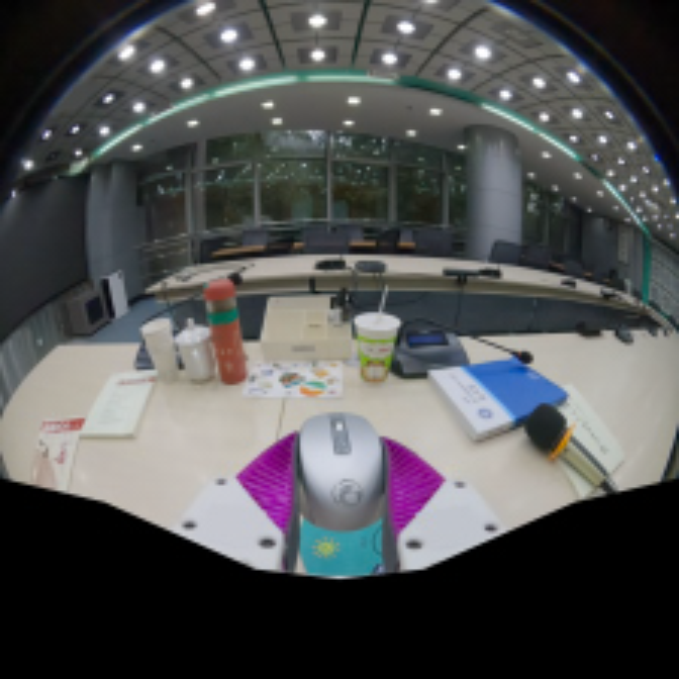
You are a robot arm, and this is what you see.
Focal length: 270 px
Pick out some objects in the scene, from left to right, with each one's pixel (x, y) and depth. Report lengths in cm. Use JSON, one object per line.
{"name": "white paper cup", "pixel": [156, 334], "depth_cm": 48.8}
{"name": "red thermos bottle", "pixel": [219, 298], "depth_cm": 47.8}
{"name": "beige box", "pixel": [295, 328], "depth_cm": 66.0}
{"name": "colorful sticker sheet", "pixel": [304, 377], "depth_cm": 58.1}
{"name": "teal mouse pad", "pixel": [322, 553], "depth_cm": 22.9}
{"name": "white paper cup", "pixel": [377, 334], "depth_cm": 49.6}
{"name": "blue and white book", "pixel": [489, 398], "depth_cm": 45.1}

